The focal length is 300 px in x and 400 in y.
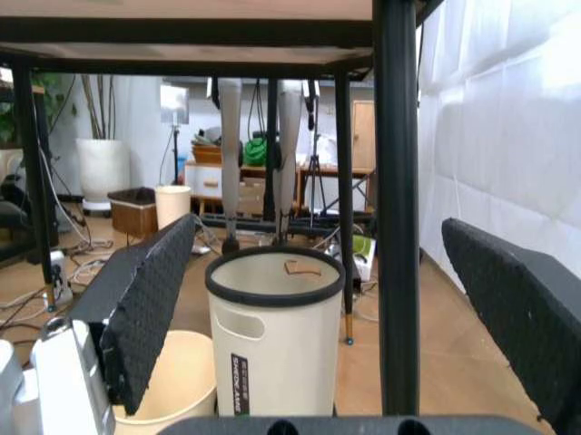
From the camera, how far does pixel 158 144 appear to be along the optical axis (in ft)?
9.046

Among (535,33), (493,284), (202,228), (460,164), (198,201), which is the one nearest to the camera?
(493,284)

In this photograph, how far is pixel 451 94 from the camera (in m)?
1.542

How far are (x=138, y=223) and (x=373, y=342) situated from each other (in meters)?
1.683

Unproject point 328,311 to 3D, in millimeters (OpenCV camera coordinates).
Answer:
(56, 100, 419)

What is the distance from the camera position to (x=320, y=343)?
41.7 centimetres

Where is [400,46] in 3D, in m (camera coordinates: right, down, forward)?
(0.123, -0.141, 0.323)

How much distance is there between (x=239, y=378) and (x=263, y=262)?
19.6 cm

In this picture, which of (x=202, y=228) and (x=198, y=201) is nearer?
(x=202, y=228)

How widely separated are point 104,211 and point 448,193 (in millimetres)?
2586

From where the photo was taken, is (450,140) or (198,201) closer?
(450,140)

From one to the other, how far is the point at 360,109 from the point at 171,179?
5.917ft

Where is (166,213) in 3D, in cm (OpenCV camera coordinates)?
(-83.9, -2.0, 201.1)

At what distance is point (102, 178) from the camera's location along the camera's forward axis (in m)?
2.439

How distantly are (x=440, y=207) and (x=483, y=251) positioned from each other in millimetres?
1751

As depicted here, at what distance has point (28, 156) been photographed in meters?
1.059

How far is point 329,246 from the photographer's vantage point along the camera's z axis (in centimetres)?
188.8

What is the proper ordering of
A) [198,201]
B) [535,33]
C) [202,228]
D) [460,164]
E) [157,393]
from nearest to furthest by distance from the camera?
[157,393] → [535,33] → [460,164] → [202,228] → [198,201]

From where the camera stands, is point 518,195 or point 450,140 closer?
point 518,195

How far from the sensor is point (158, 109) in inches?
106.39

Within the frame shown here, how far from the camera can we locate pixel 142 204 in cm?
227.7

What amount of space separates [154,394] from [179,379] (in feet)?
0.194

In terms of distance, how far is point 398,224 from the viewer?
1.123ft
